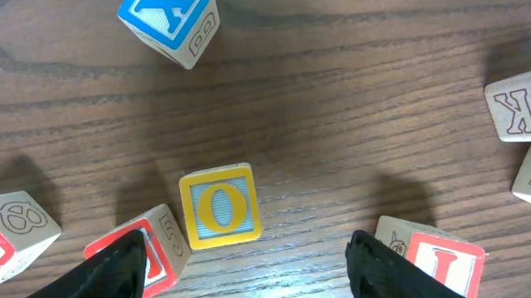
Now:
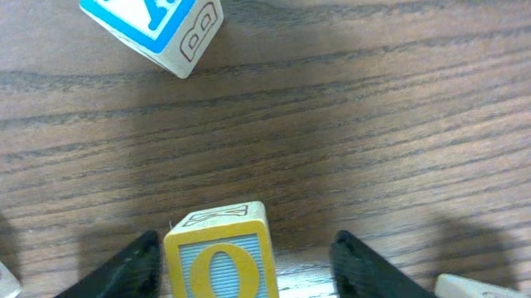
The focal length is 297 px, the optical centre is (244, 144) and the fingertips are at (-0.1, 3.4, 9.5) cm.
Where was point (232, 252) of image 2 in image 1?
[227, 190]
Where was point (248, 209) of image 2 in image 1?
[239, 165]
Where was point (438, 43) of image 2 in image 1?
[381, 44]
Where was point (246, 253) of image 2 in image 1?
[237, 190]
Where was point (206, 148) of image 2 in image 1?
[207, 123]
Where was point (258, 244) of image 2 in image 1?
[246, 184]
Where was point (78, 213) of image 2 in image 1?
[107, 173]
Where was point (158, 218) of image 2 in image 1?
[170, 177]
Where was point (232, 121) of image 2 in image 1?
[226, 102]
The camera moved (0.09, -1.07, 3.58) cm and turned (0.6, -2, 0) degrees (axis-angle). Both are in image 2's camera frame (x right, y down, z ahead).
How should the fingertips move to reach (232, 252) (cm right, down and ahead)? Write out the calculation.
Same point in image 1: (227, 190)
Lens distortion: small
Without the rotation = (227, 190) rotated by (-0.6, 2, 0) degrees = (237, 193)
Shift in y = 193 - 252 = -59 px
Pixels from centre = 193 - 144 = 49 px
Depth = (focal length × move down - pixels from centre × move ahead) / shift = (297 × (-1.07) - 49 × 3.58) / (-59) = (-317.79 - 175.42) / (-59) = -493.21 / (-59) = 8.4 cm
Right of the camera = (x - centre x) × depth / focal length = (232 - 244) × 8.4 / 297 = -0.3 cm
Down from the camera = (y - centre y) × depth / focal length = (252 - 144) × 8.4 / 297 = 3.1 cm
Offset = (right, down, depth) - fingertips = (-0.3, 3.1, 8.4) - (-0.1, 3.4, 9.5) = (-0.2, -0.3, -1.1) cm
Between the fingers? yes
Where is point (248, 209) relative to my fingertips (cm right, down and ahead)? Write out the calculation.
Same point in image 1: (239, 165)
Lens distortion: small
Without the rotation = (239, 165) rotated by (-0.6, 2, 0) degrees = (249, 168)
Shift in y = 168 - 209 = -41 px
Pixels from centre = 168 - 144 = 24 px
Depth = (focal length × move down - pixels from centre × move ahead) / shift = (297 × (-1.07) - 24 × 3.58) / (-41) = (-317.79 - 85.92) / (-41) = -403.71 / (-41) = 9.8 cm
Right of the camera = (x - centre x) × depth / focal length = (248 - 244) × 9.8 / 297 = 0.1 cm
Down from the camera = (y - centre y) × depth / focal length = (209 - 144) × 9.8 / 297 = 2.1 cm
Offset = (right, down, depth) - fingertips = (0.1, 2.1, 9.8) - (-0.1, 3.4, 9.5) = (0.2, -1.3, 0.3) cm
Between the fingers? maybe
